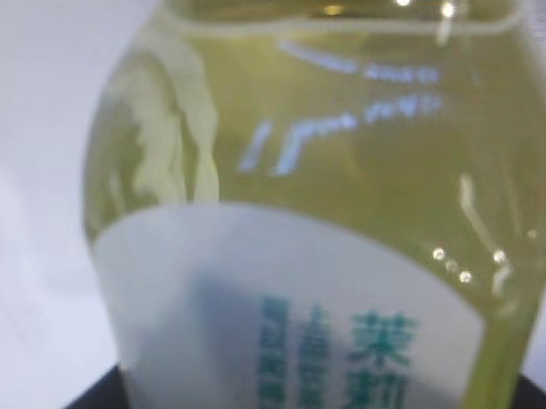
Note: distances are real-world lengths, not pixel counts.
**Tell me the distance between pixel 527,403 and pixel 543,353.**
246 mm.

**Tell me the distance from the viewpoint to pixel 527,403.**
80 mm.

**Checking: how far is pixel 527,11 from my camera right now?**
247 mm.

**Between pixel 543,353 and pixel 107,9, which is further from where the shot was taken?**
Pixel 543,353.

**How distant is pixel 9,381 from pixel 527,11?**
282 mm.

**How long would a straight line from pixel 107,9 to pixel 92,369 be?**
153 mm.

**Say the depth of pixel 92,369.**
252 mm.

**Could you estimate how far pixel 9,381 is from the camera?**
247 mm.

